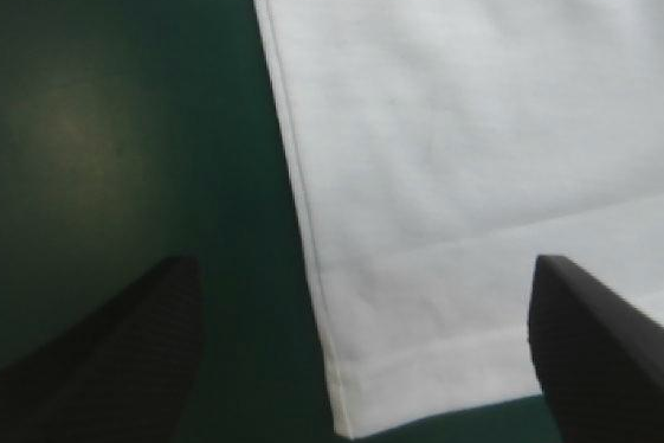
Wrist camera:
Along the gripper's pointing direction, would the T-shirt @ (511, 101) lie beyond a 3 centimetres advance?
yes
by how far is the T-shirt @ (511, 101) above or below the gripper axis in the wrist cam image
Round it.
up: 2 centimetres
The gripper needs to line up with the T-shirt @ (511, 101); what side-to-side move does that take? Round it.
right: 4 centimetres
